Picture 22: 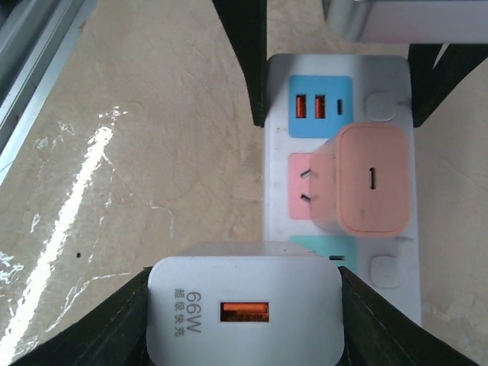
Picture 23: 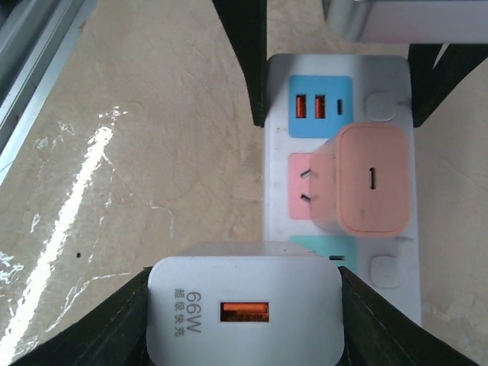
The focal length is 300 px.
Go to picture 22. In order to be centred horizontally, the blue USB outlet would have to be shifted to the left.
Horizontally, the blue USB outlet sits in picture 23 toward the right.
